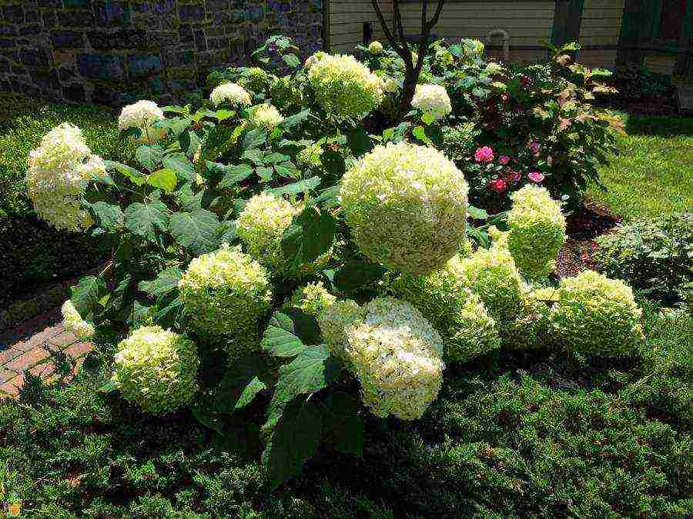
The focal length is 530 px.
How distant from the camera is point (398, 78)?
19.7ft

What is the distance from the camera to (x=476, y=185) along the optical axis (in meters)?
5.04

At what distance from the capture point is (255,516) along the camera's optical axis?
181cm

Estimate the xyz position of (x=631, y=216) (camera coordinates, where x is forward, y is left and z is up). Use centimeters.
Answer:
(559, -303, 46)

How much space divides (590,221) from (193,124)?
4097 mm

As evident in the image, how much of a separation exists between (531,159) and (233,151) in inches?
136

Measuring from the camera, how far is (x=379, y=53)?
24.3 ft

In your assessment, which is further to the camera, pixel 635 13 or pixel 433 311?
pixel 635 13

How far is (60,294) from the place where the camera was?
4598mm

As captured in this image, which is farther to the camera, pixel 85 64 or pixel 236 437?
pixel 85 64

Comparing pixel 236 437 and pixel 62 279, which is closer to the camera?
pixel 236 437

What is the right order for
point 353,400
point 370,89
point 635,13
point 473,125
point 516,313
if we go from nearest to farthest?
1. point 353,400
2. point 516,313
3. point 370,89
4. point 473,125
5. point 635,13

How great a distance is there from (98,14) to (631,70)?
11.0 m

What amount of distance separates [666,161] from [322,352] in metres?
7.32

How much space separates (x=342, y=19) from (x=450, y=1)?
3.82m

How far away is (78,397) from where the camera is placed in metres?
2.27

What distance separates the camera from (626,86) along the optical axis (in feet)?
37.0

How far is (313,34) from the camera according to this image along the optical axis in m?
9.53

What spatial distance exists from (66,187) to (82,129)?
10.7 ft

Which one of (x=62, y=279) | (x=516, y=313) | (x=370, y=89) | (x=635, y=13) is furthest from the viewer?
(x=635, y=13)

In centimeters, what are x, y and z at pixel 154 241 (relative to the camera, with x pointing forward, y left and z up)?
(227, 83, 8)

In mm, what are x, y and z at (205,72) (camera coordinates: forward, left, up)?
(6797, 1815, 2416)

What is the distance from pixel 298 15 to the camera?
8.95m
